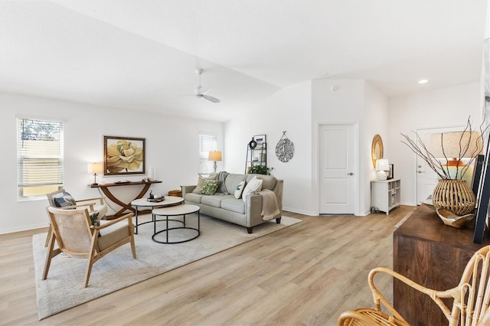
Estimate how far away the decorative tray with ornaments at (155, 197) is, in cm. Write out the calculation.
Edges: (149, 193), (164, 200)
Actual size ≈ 29.3 cm
Size in the image = √((164 − 149)² + (200 − 193)²) = 17 px
Focal length ≈ 230 px
Distance = focal length × actual size / size in the image = 230 × 29.3 / 17 = 396.4 cm
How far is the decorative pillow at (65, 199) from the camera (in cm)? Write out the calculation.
Edges: (53, 201), (76, 201)
Actual size ≈ 31.2 cm
Size in the image = 76 − 53 = 23 px
Distance = focal length × actual size / size in the image = 230 × 31.2 / 23 = 312.0 cm
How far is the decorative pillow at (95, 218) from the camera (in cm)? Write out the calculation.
Edges: (94, 210), (96, 226)
Actual size ≈ 17.4 cm
Size in the image = √((96 − 94)² + (226 − 210)²) = 16 px
Distance = focal length × actual size / size in the image = 230 × 17.4 / 16 = 250.1 cm
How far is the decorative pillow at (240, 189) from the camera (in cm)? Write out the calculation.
Edges: (243, 180), (236, 198)
Actual size ≈ 38.0 cm
Size in the image = √((243 − 236)² + (198 − 180)²) = 19 px
Distance = focal length × actual size / size in the image = 230 × 38.0 / 19 = 460.0 cm
